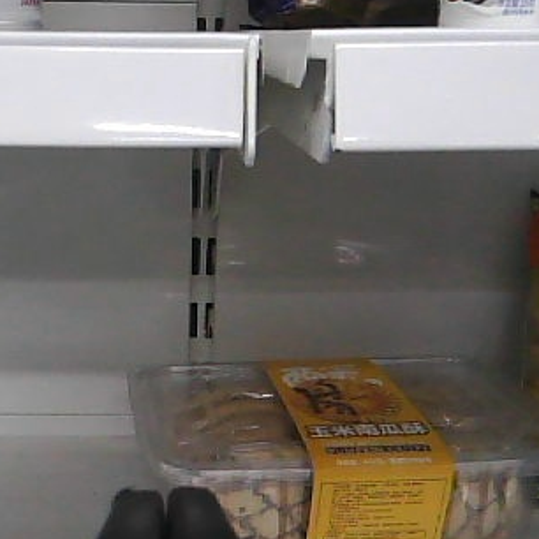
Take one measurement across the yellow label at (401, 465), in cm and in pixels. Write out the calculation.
True size ≈ 7.4 cm
Edge pixels: (312, 479), (453, 458)
Size in pixels = √((453 − 312)² + (479 − 458)²) = 143 px
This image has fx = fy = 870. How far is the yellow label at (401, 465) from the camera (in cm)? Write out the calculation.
Distance = focal length × true size ÷ size in pixels = 870 × 7.4 ÷ 143 = 45.0 cm
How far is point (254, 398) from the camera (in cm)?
52.1
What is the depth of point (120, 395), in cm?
66.4
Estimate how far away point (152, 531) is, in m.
0.102
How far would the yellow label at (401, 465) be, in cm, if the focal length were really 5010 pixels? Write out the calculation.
Distance = focal length × true size ÷ size in pixels = 5010 × 7.4 ÷ 143 = 259.3 cm
